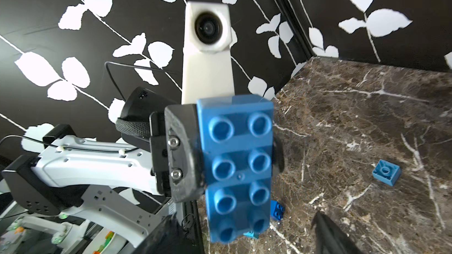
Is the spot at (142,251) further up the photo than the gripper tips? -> No.
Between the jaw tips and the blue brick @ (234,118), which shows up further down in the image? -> The jaw tips.
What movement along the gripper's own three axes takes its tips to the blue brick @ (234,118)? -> Left: 0.4 cm, up: 5.3 cm, forward: 0.4 cm.
